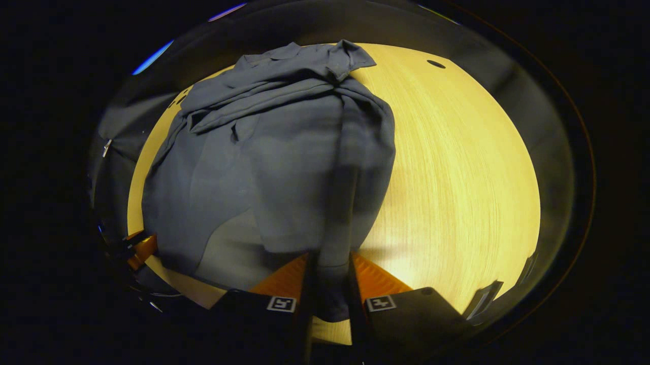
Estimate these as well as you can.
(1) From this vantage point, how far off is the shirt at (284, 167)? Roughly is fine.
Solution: Roughly 16 centimetres.
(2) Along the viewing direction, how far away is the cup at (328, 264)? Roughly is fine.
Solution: I'd need a view that shows the cup, and this one doesn't.
